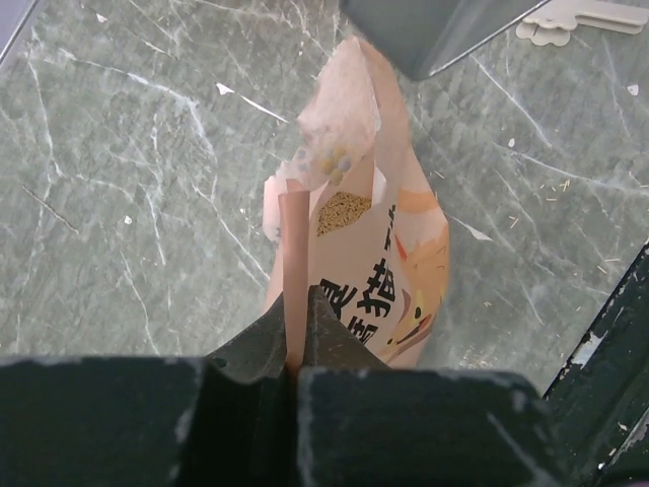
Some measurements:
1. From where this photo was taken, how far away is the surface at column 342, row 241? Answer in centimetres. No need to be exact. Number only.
17
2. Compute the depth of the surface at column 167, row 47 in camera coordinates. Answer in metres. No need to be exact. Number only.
0.45
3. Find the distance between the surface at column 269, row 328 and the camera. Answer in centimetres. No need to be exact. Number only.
10
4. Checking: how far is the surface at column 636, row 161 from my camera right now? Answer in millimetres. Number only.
331
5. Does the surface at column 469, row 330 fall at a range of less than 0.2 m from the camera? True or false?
False.
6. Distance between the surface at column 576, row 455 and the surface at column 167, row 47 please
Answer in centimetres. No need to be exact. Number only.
57
